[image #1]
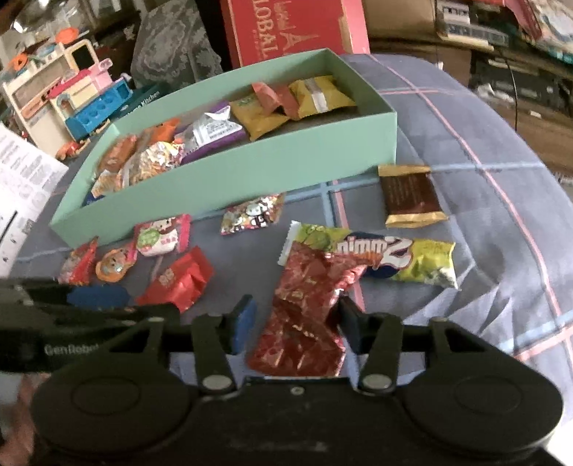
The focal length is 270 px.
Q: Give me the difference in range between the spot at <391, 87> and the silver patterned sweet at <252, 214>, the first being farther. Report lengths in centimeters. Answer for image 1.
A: 11.3
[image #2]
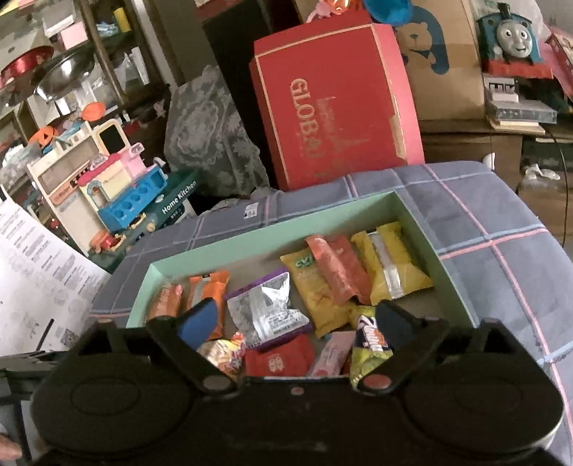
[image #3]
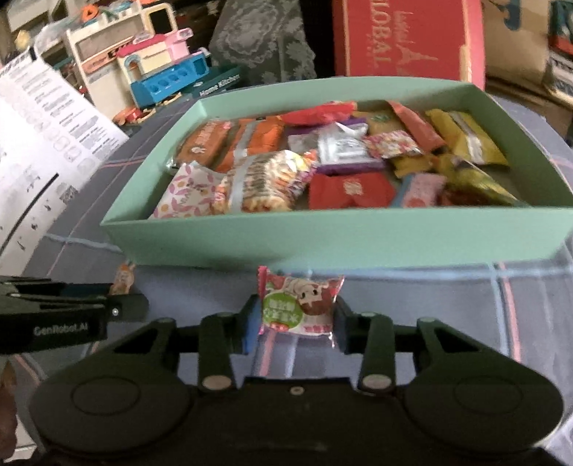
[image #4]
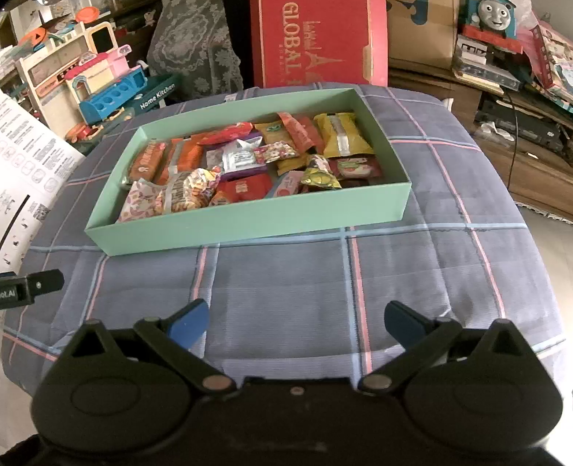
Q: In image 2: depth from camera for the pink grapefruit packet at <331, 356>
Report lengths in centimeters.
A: 23.1
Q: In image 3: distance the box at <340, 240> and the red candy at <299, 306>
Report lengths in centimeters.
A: 5.0
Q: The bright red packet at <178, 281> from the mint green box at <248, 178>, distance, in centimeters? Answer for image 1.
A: 10.2
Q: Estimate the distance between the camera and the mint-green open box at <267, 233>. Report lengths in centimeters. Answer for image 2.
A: 36.7
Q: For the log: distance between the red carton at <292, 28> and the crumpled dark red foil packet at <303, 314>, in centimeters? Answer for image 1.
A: 64.5
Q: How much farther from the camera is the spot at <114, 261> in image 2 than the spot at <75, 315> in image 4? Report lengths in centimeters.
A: 43.8
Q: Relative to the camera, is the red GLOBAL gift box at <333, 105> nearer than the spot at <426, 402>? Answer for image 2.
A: No.
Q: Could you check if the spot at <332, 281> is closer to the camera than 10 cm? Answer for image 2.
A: No.
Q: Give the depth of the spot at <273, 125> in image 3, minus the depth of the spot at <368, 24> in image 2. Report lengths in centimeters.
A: -12.5
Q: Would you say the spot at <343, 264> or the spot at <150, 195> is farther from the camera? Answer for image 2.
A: spot at <150, 195>
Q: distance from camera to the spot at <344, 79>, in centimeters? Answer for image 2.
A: 49.8
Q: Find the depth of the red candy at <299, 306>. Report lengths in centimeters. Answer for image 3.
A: 13.7
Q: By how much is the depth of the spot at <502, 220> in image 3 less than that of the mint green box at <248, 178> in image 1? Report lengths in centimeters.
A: 9.9
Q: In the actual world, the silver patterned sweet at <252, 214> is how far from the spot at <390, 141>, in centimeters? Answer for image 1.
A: 13.2
